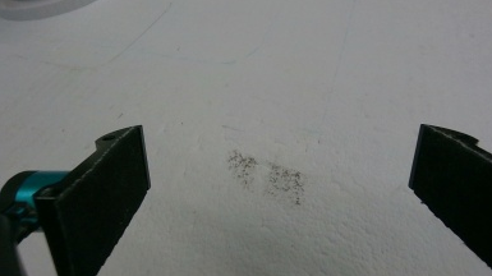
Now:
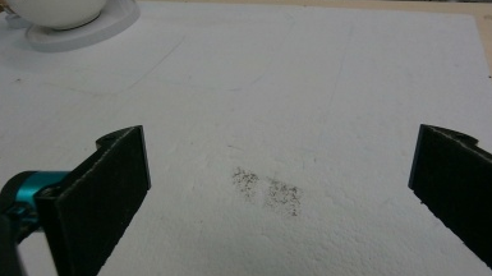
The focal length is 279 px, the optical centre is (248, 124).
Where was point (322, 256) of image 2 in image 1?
[330, 249]
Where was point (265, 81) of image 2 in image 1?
[262, 53]
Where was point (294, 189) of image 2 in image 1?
[297, 175]
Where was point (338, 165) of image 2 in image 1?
[344, 147]
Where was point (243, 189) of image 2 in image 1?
[240, 175]
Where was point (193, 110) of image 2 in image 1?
[183, 86]
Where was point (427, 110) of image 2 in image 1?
[441, 86]
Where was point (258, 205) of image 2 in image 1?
[258, 192]
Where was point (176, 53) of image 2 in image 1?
[163, 21]
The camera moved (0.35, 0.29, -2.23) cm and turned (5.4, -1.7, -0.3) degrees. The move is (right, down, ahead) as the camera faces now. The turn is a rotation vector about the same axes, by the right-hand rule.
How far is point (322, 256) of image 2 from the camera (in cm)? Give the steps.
Same point in image 1: (330, 249)
Lens distortion: small
Corrected for the turn = (330, 249) rotated by (-5.4, 1.7, 0.3) degrees = (343, 284)
Parallax in y = 284 - 256 = 28 px
Pixels from centre = 284 - 124 = 160 px
Depth = (focal length * move down - pixels from centre * move ahead) / parallax = (279 * 0.29 - 160 * (-2.23)) / 28 = (80.91 - (-356.8)) / 28 = 437.71 / 28 = 15.6 cm
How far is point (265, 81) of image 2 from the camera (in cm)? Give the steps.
Same point in image 1: (262, 53)
Lens distortion: small
Corrected for the turn = (262, 53) rotated by (-5.4, 1.7, 0.3) degrees = (270, 80)
Parallax in x = 270 - 265 = 5 px, too small to triangulate
Depth ~ 27.6 cm
